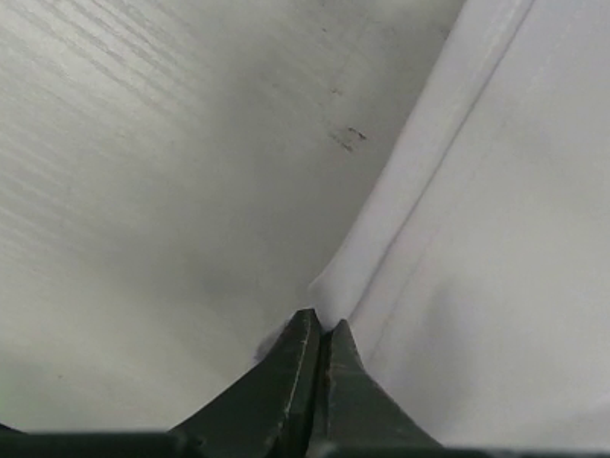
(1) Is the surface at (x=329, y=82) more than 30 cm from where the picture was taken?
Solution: no
